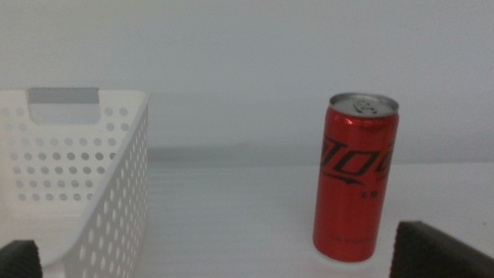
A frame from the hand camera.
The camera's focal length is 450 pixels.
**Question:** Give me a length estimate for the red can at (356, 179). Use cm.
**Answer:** 14.8

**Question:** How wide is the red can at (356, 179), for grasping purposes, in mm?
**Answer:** 54

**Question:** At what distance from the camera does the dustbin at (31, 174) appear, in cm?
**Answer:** 46.4

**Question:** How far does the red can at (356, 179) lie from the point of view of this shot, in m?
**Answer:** 0.361

